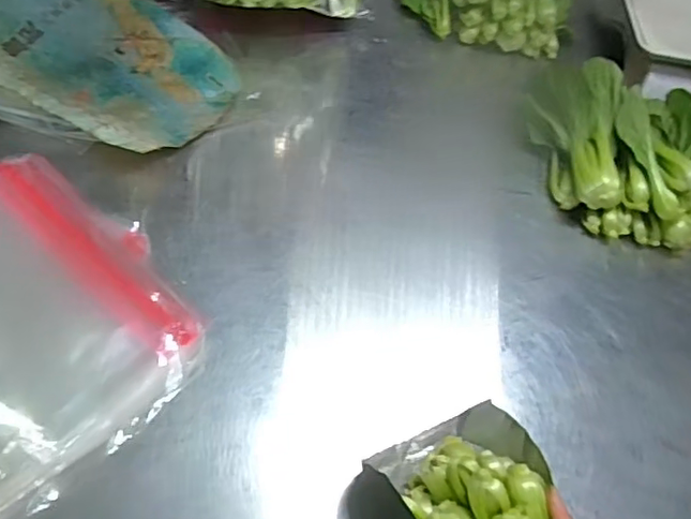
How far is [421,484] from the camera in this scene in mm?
556

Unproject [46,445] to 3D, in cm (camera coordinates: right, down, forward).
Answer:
(-26.2, 16.3, 53.1)

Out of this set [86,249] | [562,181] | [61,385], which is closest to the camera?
[61,385]

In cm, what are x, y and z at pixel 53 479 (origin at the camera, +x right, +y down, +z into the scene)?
(-25.4, 19.1, 52.9)

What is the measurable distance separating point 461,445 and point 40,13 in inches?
30.02

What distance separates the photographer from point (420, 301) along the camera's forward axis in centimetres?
69.7

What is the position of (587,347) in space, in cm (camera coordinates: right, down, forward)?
(26.8, 9.7, 70.1)

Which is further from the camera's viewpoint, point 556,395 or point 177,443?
point 556,395

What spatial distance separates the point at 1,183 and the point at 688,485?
2.535 ft

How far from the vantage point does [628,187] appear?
0.758 meters

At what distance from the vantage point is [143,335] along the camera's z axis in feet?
1.971

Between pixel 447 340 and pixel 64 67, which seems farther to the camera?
pixel 64 67

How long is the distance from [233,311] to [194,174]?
19.5cm

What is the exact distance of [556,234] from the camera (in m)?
0.765

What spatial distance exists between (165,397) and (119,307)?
102 mm

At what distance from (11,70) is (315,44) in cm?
41.1

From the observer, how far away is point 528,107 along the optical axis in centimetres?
83.4

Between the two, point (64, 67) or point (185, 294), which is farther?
point (64, 67)

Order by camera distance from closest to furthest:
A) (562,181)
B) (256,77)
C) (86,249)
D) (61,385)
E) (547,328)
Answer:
(61,385) → (86,249) → (547,328) → (562,181) → (256,77)

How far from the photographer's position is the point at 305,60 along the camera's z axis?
889mm

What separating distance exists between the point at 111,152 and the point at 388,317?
38.1cm

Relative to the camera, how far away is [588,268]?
75.5 cm

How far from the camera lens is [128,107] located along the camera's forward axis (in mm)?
750
